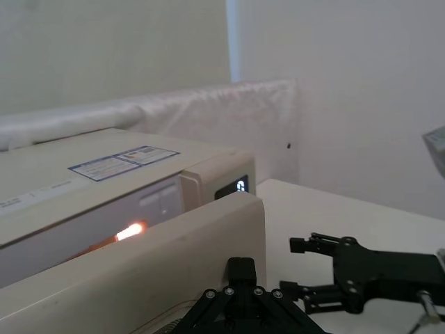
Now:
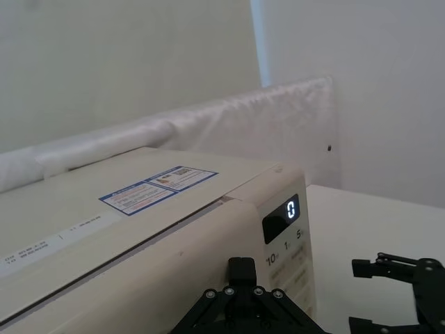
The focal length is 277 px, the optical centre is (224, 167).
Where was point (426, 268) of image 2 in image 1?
[345, 244]
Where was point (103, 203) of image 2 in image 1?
[73, 172]
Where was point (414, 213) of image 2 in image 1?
[354, 207]
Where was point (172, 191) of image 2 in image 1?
[137, 165]
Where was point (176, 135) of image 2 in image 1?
[145, 119]
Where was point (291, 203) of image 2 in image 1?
[241, 182]
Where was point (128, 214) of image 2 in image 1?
[97, 180]
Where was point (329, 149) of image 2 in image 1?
[288, 146]
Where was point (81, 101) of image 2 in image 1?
[49, 78]
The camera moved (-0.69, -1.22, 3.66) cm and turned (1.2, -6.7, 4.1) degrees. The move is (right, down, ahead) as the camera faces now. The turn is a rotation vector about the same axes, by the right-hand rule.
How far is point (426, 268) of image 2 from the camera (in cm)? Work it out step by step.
In image 1: (345, 244)
Lens distortion: small
Corrected for the turn = (345, 244) rotated by (-1.2, 6.7, -4.1) degrees = (393, 245)
Disparity in x = 393 - 426 = -33 px
Pixels from centre = 393 - 224 = 169 px
Depth = (focal length · move right - pixels from centre · move ahead) / disparity = (277 · (-0.69) - 169 · 3.66) / (-33) = (-191.13 - 618.54) / (-33) = -809.67 / (-33) = 24.5 cm
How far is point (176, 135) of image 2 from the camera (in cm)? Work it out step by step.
In image 1: (145, 119)
Lens distortion: small
Corrected for the turn = (145, 119) rotated by (-1.2, 6.7, -4.1) degrees = (176, 131)
Disparity in y = 131 - 135 = -4 px, too small to triangulate
Estimated depth ≈ 47.2 cm
